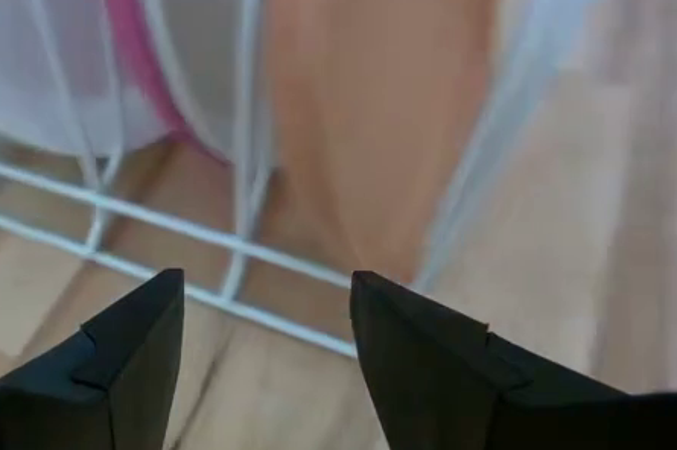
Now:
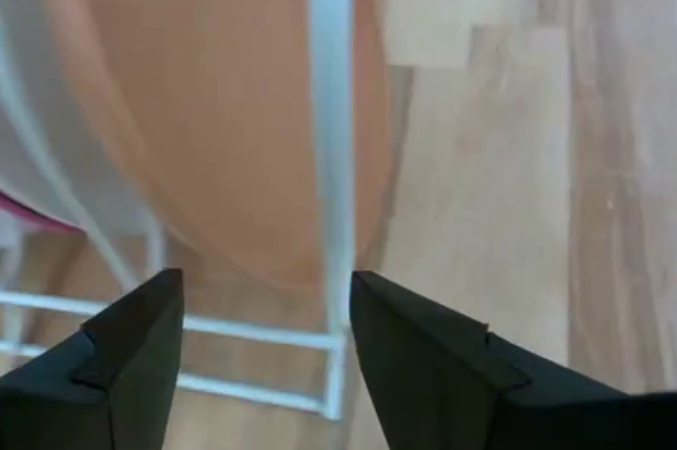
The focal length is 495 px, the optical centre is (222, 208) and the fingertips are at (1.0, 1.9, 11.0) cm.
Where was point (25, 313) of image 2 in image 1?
[108, 218]
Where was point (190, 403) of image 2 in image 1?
[249, 333]
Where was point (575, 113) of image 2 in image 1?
[629, 160]
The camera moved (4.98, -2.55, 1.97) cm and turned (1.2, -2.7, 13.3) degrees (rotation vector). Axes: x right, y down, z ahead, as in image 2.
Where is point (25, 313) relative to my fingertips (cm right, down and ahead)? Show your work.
In image 1: (108, 218)
Lens distortion: small
Without the rotation = (108, 218) rotated by (-1.2, 2.7, -13.3) degrees = (138, 251)
Shift in x = 138 - 25 = 113 px
Pixels from centre = 138 - 222 = -84 px
Depth = (focal length * move right - pixels from centre * move ahead) / shift = (495 * 4.98 - (-84) * 1.97) / 113 = (2465.1 - (-165.48)) / 113 = 2630.58 / 113 = 23.3 cm
Right of the camera = (x - centre x) * depth / focal length = (25 - 222) * 23.3 / 495 = -9.3 cm
Down from the camera = (y - centre y) * depth / focal length = (313 - 208) * 23.3 / 495 = 4.9 cm
Offset = (right, down, depth) - fingertips = (-9.3, 4.9, 23.3) - (1.0, 1.9, 11.0) = (-10.3, 3.0, 12.3) cm
Between the fingers? no
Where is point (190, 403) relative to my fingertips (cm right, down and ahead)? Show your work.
In image 1: (249, 333)
Lens distortion: small
Without the rotation = (249, 333) rotated by (-1.2, 2.7, -13.3) degrees = (302, 332)
Shift in x = 302 - 190 = 112 px
Pixels from centre = 302 - 222 = 80 px
Depth = (focal length * move right - pixels from centre * move ahead) / shift = (495 * 4.98 - 80 * 1.97) / 112 = (2465.1 - 157.6) / 112 = 2307.5 / 112 = 20.6 cm
Right of the camera = (x - centre x) * depth / focal length = (190 - 222) * 20.6 / 495 = -1.3 cm
Down from the camera = (y - centre y) * depth / focal length = (403 - 208) * 20.6 / 495 = 8.1 cm
Offset = (right, down, depth) - fingertips = (-1.3, 8.1, 20.6) - (1.0, 1.9, 11.0) = (-2.3, 6.2, 9.6) cm
Between the fingers? no
